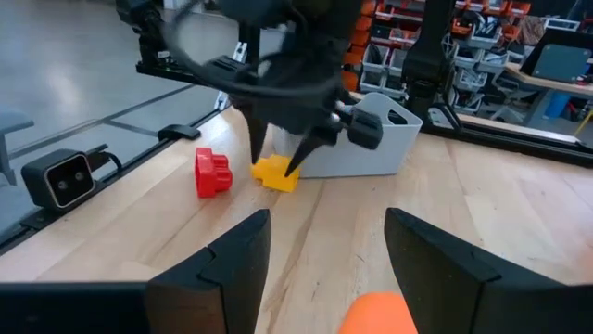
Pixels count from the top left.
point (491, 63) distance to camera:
1.822m
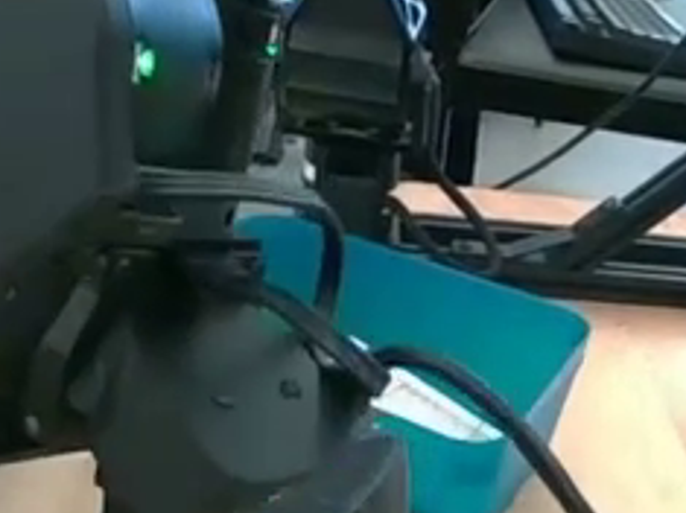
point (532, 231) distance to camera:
0.617m
